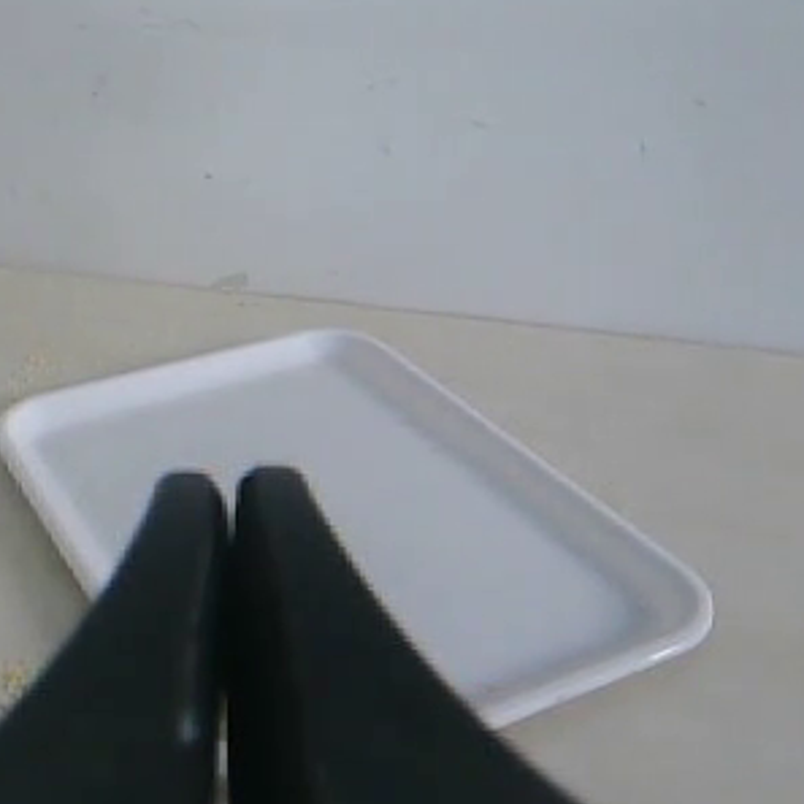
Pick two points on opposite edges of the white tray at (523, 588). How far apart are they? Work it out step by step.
Real size: about 29.6 cm
Opposite edges: (30, 400), (711, 624)
Size in the image = sqrt((711 - 30)^2 + (624 - 400)^2) = 717 px
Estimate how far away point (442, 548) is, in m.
0.510
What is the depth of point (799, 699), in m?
0.434
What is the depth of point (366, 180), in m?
0.684
